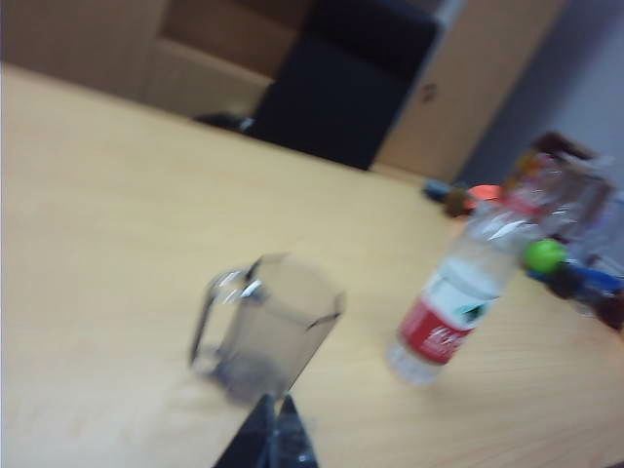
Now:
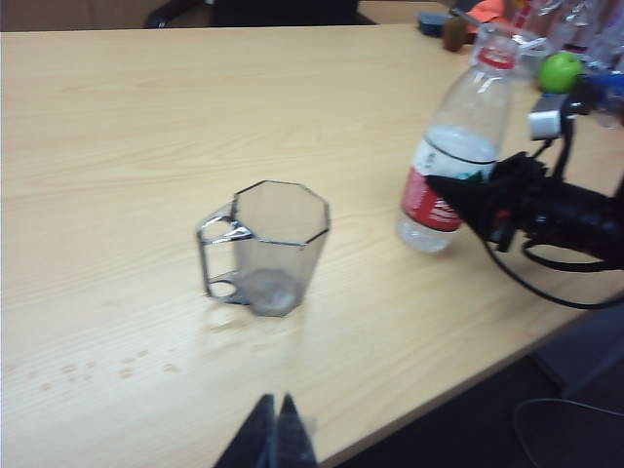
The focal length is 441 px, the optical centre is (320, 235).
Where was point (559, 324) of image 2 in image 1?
out of view
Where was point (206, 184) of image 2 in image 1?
[209, 263]
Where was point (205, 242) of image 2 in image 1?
[209, 302]
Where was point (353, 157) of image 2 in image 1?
[352, 277]
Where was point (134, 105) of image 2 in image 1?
[160, 180]
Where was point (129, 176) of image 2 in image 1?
[137, 236]
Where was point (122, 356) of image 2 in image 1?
[76, 407]
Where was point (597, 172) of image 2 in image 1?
[576, 353]
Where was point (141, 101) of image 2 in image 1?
[168, 179]
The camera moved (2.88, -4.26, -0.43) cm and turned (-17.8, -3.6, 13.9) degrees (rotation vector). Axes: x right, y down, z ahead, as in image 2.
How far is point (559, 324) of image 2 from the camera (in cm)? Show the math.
Match in image 1: out of view, so can't triangulate
Depth ≈ 46.2 cm
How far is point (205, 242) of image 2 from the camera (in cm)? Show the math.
Match in image 1: (209, 302)
Lens distortion: small
Corrected for the turn = (209, 302) rotated by (17.8, 3.6, -13.9) degrees = (241, 186)
Parallax in y = 186 − 242 = -56 px
Pixels from centre = 186 − 235 = -49 px
Depth = (focal length × move down − pixels from centre × move ahead) / parallax = (441 × (-4.26) − (-49) × (-0.43)) / (-56) = (-1878.66 − 21.07) / (-56) = -1899.73 / (-56) = 33.9 cm
